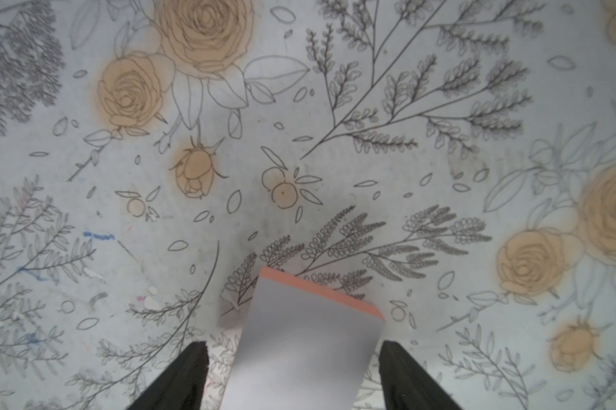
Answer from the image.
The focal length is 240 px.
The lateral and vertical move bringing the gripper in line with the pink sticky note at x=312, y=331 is 0.7cm right and 0.7cm up.
